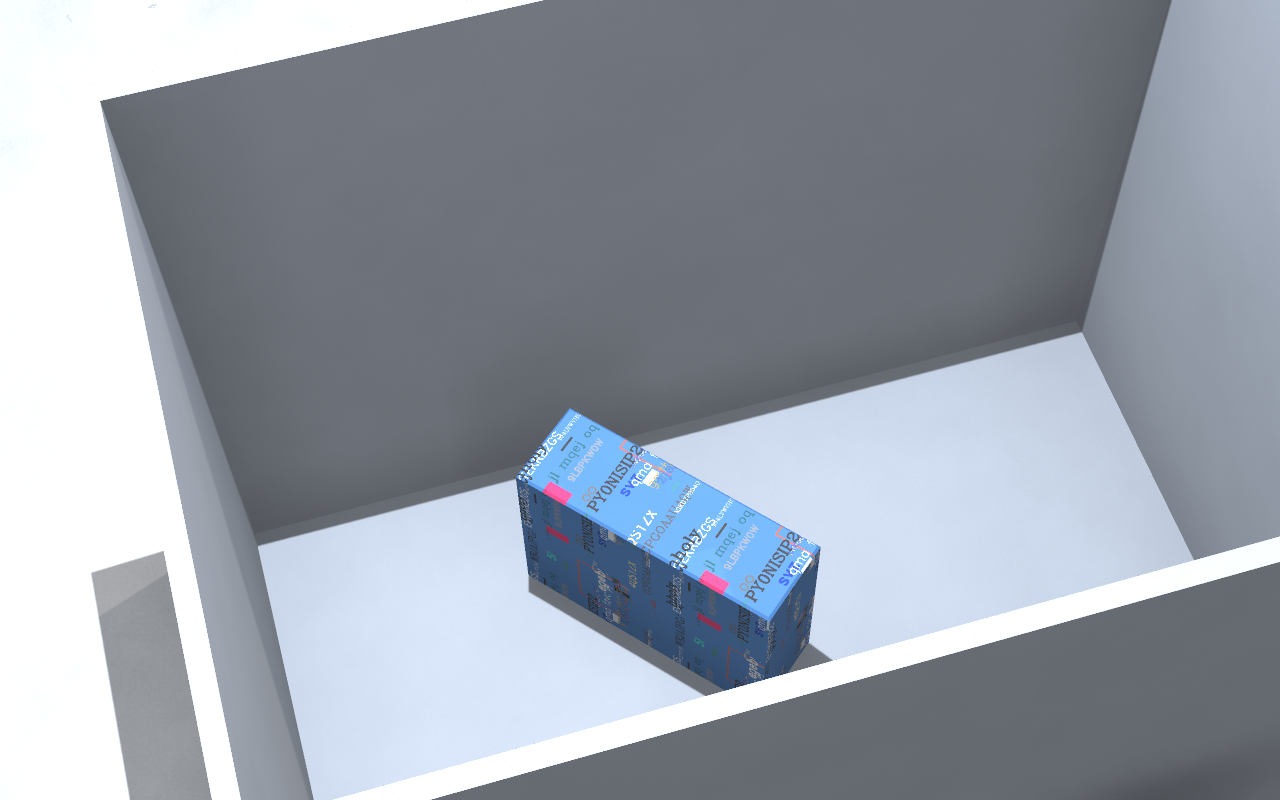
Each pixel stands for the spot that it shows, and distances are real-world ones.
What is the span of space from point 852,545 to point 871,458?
0.111 feet

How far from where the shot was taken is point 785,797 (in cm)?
46.0

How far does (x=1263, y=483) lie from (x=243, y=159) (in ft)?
1.00

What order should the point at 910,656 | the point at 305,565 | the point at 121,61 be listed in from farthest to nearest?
the point at 121,61 → the point at 305,565 → the point at 910,656

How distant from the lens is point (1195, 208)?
0.60 meters

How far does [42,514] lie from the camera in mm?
691

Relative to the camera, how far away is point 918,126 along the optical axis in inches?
23.71

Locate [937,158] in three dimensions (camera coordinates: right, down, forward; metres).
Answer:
(0.088, -0.072, 0.618)

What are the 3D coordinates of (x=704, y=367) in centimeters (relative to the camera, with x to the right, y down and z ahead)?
(2.1, -1.1, 67.7)

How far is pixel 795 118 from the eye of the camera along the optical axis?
58.2cm

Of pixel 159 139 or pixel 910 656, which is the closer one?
pixel 910 656

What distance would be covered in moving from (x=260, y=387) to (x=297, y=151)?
10.4 cm

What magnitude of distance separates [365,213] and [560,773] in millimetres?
204

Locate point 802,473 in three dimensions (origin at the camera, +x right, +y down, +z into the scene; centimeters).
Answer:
(5.4, 2.4, 69.2)

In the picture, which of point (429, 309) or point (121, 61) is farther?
point (121, 61)

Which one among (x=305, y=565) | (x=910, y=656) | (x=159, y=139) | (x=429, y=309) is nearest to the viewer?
(x=910, y=656)

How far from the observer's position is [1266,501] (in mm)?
607

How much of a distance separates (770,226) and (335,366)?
136 millimetres

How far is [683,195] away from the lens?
1.959ft

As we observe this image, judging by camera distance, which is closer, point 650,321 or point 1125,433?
point 650,321

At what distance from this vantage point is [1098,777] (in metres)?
0.51

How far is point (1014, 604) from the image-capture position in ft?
2.18

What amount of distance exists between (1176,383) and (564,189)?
8.20 inches
